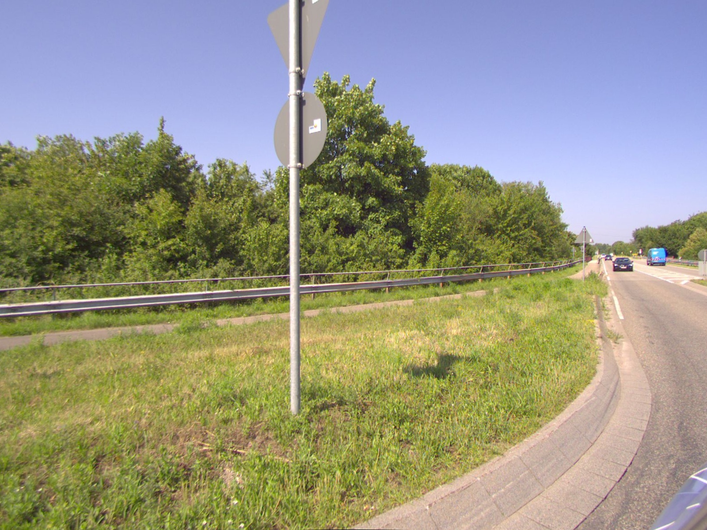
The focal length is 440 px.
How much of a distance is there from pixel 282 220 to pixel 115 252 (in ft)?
22.8

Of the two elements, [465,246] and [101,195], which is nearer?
[101,195]

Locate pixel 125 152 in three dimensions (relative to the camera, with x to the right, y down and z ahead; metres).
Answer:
(-9.64, -4.57, 18.48)

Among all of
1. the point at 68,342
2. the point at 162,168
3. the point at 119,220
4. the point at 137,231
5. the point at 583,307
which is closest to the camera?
the point at 68,342

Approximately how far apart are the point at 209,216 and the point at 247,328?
7.26 meters

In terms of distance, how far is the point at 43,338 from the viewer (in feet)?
32.7

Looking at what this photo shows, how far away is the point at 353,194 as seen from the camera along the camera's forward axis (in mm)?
24707

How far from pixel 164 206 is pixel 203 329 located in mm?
7009

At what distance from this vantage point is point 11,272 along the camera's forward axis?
44.2ft

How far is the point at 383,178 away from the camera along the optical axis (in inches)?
911

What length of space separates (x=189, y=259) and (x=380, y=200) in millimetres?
15643

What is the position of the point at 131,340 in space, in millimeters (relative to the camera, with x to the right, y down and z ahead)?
(-4451, 1454, 8829)

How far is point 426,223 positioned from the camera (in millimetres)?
23161

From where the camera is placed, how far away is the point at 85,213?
1567 cm

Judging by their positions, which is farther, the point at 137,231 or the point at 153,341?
the point at 137,231

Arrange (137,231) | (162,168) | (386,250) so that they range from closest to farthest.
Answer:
(137,231), (162,168), (386,250)

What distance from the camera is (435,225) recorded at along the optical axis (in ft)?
79.8

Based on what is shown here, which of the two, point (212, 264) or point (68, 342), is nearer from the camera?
point (68, 342)

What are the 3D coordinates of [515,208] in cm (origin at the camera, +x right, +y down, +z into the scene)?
(1200, -403, 3249)

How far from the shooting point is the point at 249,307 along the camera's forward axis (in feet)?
47.2

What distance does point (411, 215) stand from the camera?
25.0m

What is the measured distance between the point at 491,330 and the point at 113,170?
1807cm

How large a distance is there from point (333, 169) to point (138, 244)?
10799 mm
